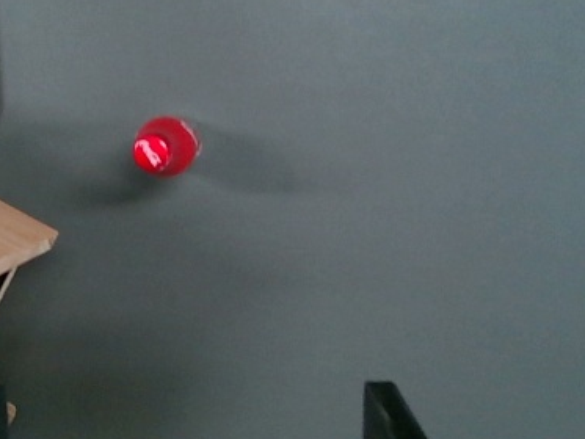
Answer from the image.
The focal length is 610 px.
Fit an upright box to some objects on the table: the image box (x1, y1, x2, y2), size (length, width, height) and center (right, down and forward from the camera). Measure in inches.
red bottle: [133, 116, 201, 177]; [1.8, 1.6, 7.6]; [-4.1, -2.7, 20.5] in

